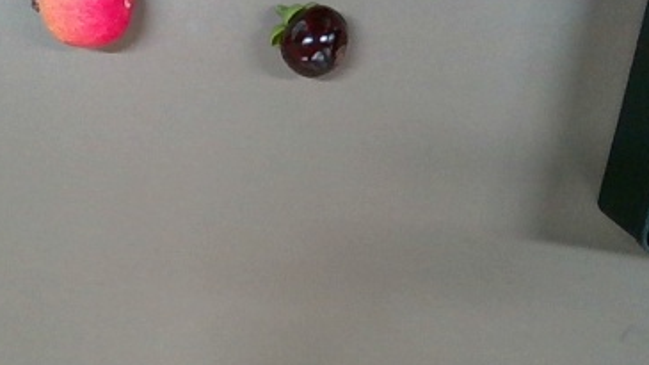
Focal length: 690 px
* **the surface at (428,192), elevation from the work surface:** 0 millimeters.
